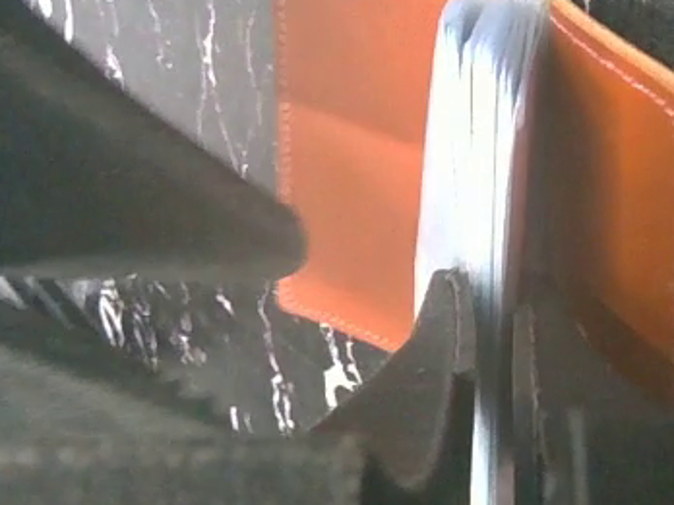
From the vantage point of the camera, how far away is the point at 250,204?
0.167m

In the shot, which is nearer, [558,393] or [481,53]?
[558,393]

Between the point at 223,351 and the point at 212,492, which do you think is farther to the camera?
the point at 223,351

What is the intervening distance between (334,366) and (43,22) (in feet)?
0.514

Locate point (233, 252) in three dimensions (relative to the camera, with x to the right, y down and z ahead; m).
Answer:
(-0.019, 0.000, 0.174)

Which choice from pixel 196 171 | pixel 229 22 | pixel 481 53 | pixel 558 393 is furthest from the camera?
pixel 229 22

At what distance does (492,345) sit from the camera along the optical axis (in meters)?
0.121

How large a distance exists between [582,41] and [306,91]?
0.345ft

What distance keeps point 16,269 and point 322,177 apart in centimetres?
7.5

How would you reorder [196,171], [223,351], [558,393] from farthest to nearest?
1. [223,351]
2. [196,171]
3. [558,393]

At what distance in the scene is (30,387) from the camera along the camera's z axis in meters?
0.125

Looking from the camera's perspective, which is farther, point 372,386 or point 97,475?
point 372,386

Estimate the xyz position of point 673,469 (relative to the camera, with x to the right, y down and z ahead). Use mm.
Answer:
(13, 9, 32)

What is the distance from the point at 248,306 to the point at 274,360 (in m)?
0.023

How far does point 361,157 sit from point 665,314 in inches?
4.47

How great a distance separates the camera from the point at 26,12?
164 millimetres

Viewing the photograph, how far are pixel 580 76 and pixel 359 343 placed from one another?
0.159m

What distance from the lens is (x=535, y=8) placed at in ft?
0.438

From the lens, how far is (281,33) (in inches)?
8.58

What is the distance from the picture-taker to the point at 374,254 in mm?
219

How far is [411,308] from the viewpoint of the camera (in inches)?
8.50

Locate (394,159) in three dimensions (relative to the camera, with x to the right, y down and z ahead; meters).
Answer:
(0.014, -0.022, 0.202)

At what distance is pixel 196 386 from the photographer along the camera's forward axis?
406 mm
